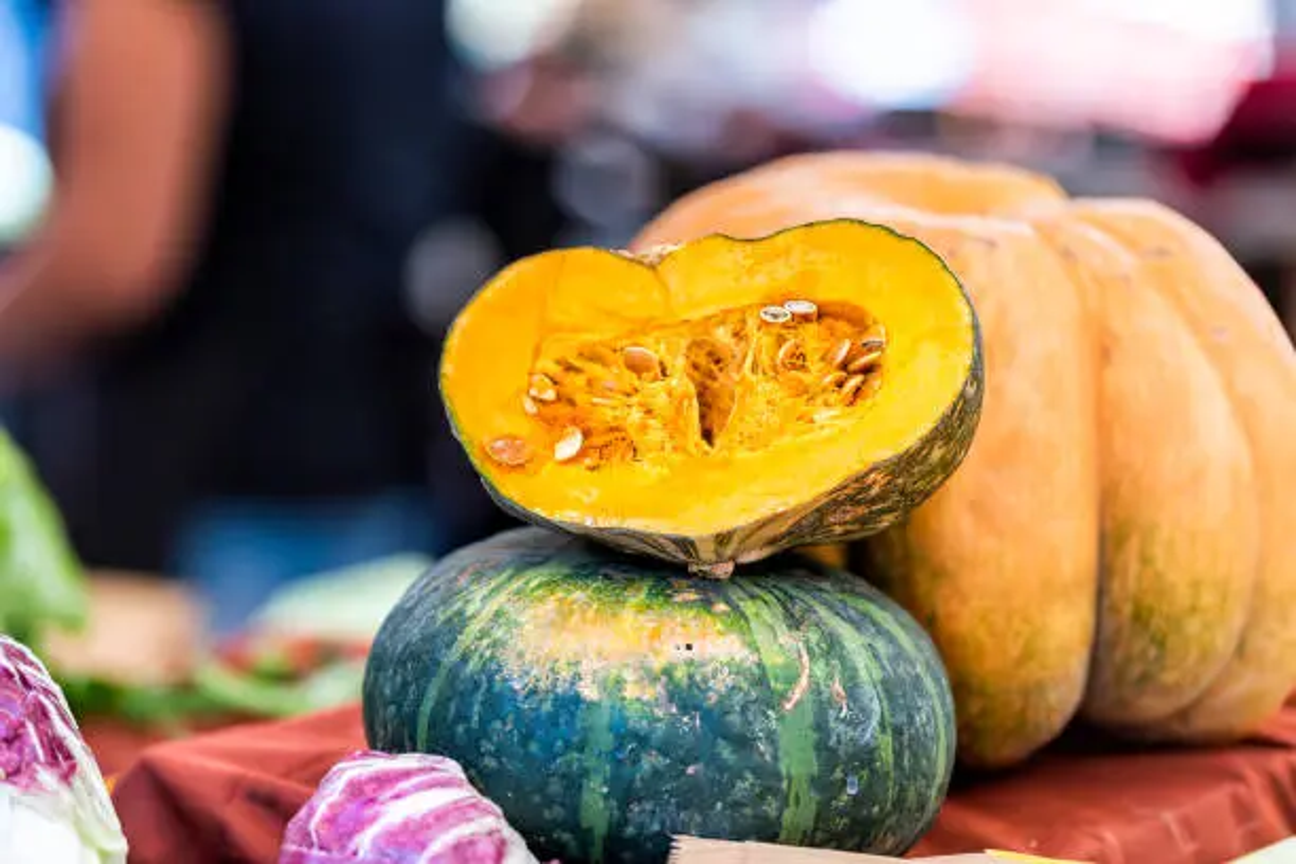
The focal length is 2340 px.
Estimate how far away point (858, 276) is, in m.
0.775
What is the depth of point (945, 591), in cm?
86.6
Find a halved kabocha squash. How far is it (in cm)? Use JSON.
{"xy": [721, 390], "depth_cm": 77.8}
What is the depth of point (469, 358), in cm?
77.9
